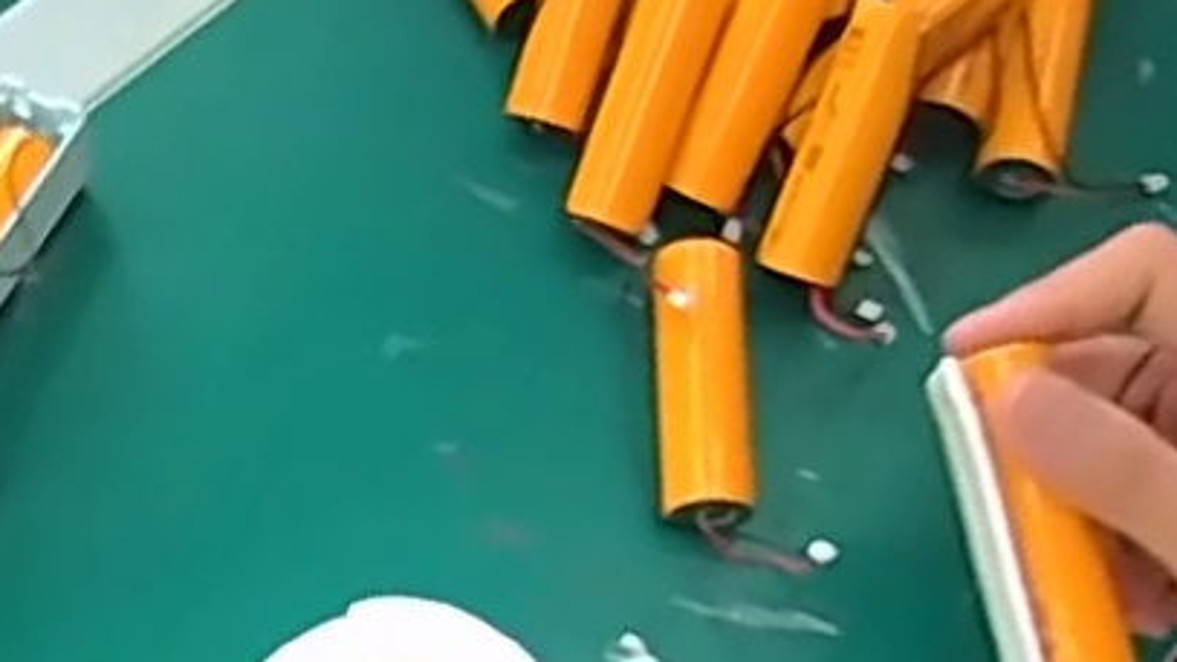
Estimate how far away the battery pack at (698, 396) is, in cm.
44.6
